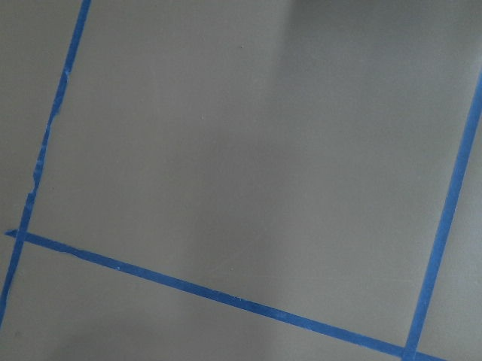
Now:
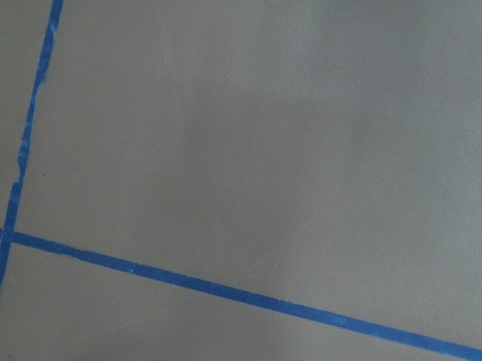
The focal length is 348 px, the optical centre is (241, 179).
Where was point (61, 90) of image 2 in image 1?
[71, 122]
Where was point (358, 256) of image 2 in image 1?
[297, 264]
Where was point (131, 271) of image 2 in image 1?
[118, 268]
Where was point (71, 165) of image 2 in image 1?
[75, 182]
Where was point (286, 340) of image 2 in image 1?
[238, 329]
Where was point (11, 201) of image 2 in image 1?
[26, 208]
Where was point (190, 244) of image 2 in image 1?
[166, 249]
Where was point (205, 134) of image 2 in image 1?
[182, 162]
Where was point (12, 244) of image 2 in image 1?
[24, 242]
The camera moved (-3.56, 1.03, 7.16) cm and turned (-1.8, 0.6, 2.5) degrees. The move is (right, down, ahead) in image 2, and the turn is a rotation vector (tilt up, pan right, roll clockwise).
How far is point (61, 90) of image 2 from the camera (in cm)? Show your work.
Match in image 1: (71, 122)
Lens distortion: small
Corrected for the turn = (71, 122) rotated by (1.8, -0.6, -2.5) degrees = (63, 118)
Shift in y = 118 − 90 = 28 px
Pixels from centre = 118 − 179 = -61 px
Depth = (focal length × move down − pixels from centre × move ahead) ÷ shift = (348 × 1.03 − (-61) × 7.16) ÷ 28 = (358.44 − (-436.76)) ÷ 28 = 795.2 ÷ 28 = 28.4 cm
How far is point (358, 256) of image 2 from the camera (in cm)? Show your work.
Match in image 1: (297, 264)
Lens distortion: small
Corrected for the turn = (297, 264) rotated by (1.8, -0.6, -2.5) degrees = (296, 250)
Shift in x = 296 − 358 = -62 px
Pixels from centre = 296 − 241 = 55 px
Depth = (focal length × move right − pixels from centre × move ahead) ÷ shift = (348 × (-3.56) − 55 × 7.16) ÷ (-62) = (-1238.88 − 393.8) ÷ (-62) = -1632.68 ÷ (-62) = 26.3 cm
